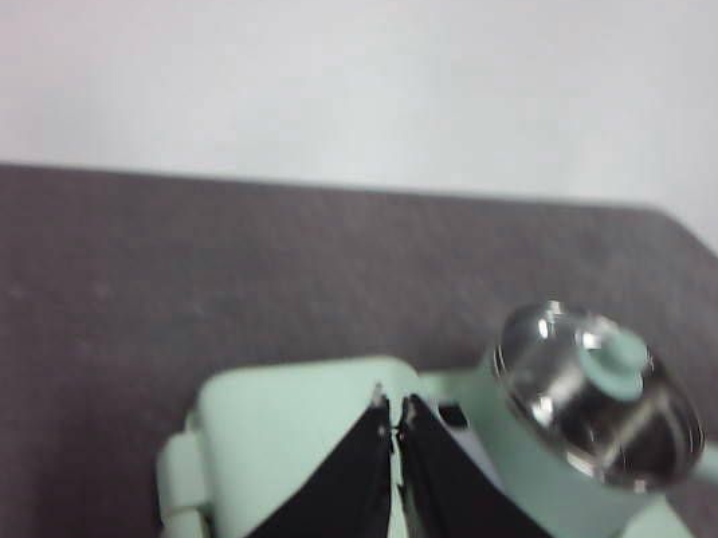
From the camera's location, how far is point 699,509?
56.1 cm

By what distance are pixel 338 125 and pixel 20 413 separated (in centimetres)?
47.0

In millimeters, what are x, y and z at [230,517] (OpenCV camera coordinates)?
(-71, 138, 346)

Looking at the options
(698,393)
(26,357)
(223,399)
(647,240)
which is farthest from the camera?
(647,240)

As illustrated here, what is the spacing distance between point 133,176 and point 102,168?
0.032 metres

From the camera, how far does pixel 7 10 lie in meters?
0.562

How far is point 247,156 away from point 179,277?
8.23 inches

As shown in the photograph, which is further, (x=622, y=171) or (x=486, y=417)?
(x=622, y=171)

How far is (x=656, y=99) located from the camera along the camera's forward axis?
0.911m

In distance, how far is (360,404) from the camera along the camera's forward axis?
0.426m

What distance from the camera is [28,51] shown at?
59.1 centimetres

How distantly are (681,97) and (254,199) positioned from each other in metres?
0.675

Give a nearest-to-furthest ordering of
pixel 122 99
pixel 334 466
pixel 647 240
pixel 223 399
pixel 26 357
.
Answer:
pixel 334 466 → pixel 223 399 → pixel 26 357 → pixel 122 99 → pixel 647 240

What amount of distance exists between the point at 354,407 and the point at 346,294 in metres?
0.241

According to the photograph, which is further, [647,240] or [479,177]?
[647,240]

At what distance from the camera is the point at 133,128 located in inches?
26.67

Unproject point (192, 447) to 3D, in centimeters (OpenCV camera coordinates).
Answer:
(-10.0, 10.8, 37.8)

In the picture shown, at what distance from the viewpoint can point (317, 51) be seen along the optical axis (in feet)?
2.237

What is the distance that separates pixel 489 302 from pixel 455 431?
1.184 feet

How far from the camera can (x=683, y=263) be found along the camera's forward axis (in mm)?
949

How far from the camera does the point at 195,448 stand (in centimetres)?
37.7

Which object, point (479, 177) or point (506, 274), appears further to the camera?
point (479, 177)

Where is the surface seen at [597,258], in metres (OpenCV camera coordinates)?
(0.351, -0.016, 0.879)
